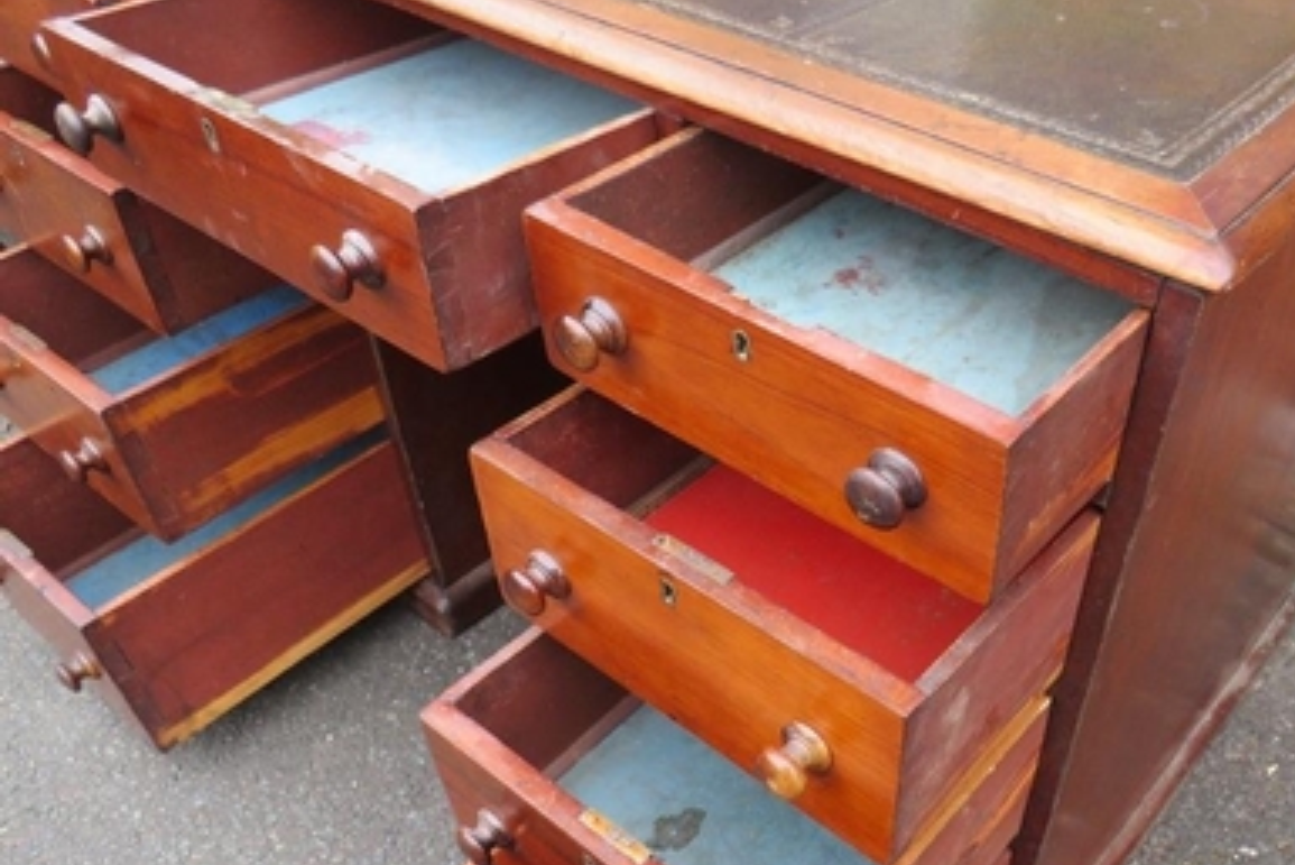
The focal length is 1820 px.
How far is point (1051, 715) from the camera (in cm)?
147.8
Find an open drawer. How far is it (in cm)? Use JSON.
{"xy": [341, 143], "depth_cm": 156.9}
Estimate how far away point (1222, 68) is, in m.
1.322
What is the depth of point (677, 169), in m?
1.366
